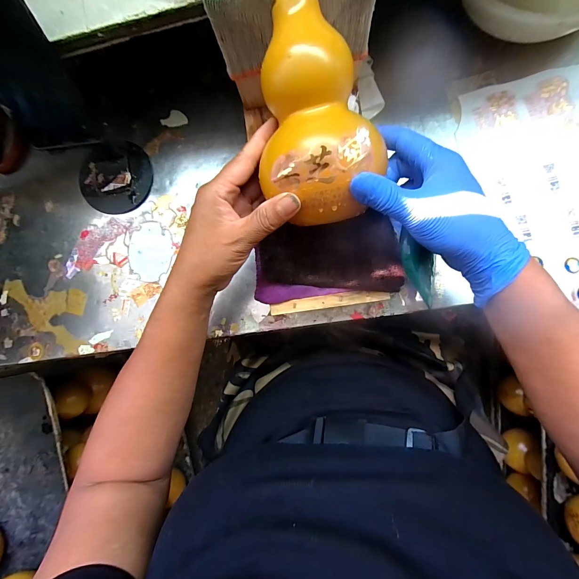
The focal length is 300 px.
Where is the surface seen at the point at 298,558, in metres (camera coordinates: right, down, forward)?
(0.005, 0.148, 0.163)

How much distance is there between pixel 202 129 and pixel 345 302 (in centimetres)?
27.9

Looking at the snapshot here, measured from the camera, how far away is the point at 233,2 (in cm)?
21.1

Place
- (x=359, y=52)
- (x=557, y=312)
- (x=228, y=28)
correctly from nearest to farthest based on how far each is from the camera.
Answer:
(x=557, y=312), (x=228, y=28), (x=359, y=52)

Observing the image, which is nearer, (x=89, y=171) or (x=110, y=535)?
(x=110, y=535)

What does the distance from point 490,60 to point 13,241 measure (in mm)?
621

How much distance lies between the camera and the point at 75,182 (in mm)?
369

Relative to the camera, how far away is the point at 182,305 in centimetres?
25.0

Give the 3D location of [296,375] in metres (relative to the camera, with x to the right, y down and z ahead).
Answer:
(0.008, 0.107, 0.367)

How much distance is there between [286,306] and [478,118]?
0.303 metres

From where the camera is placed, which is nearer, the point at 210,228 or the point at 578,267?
the point at 210,228

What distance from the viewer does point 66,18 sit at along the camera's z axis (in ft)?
0.791

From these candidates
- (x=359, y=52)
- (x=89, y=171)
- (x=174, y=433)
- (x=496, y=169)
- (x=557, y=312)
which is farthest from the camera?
(x=89, y=171)

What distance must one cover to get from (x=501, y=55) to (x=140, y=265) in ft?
1.580

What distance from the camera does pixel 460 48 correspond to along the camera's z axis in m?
0.340

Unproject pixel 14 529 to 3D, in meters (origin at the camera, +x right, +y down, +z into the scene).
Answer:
(-0.461, 0.403, 0.497)

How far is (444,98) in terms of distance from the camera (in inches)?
13.56

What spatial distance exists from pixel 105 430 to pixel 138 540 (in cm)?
9.0

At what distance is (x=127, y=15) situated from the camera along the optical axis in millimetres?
237

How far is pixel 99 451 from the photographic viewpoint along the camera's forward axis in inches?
10.43

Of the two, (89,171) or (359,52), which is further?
(89,171)

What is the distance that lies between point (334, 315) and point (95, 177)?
1.099 feet

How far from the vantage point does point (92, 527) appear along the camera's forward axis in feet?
0.721
